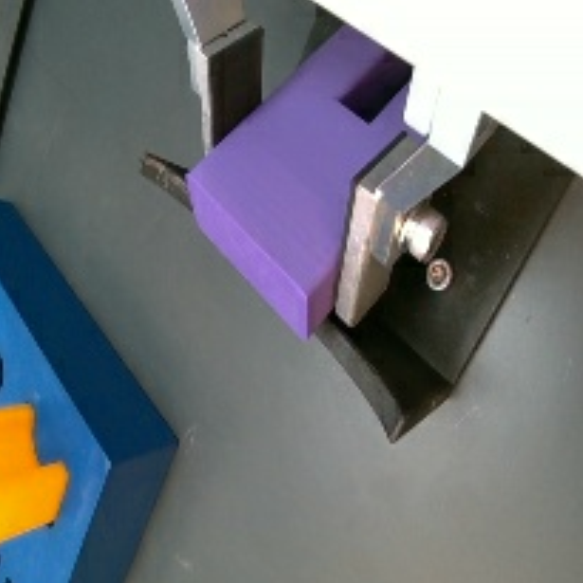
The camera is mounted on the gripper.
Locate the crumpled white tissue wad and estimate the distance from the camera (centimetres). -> Crumpled white tissue wad not visible
what is distance of the dark fixture at <453, 348> to the camera -> About 17.8 centimeters
